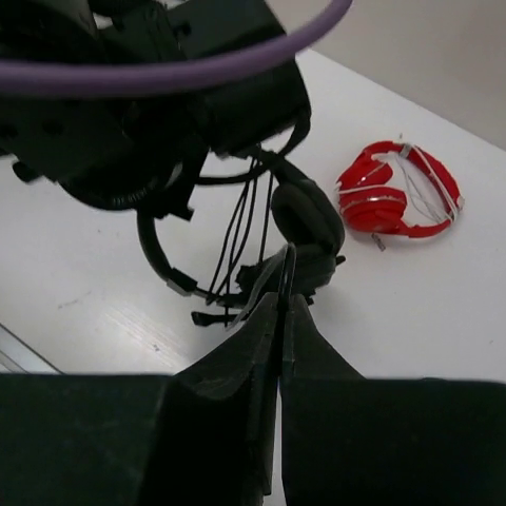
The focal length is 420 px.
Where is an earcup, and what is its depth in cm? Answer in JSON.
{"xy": [306, 216], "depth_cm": 39.1}
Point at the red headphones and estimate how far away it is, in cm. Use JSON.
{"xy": [373, 206], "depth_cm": 56.0}
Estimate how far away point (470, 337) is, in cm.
55.8
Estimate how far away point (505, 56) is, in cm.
62.2
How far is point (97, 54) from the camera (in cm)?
13.6
